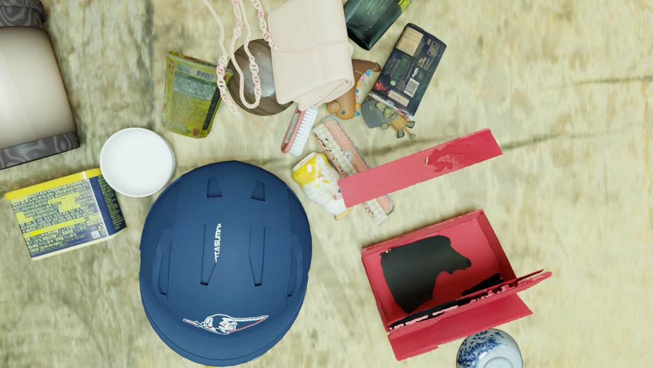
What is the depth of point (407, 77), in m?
0.700
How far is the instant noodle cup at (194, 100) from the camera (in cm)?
69.4
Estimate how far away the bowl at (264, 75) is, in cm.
72.1
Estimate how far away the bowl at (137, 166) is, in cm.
71.3
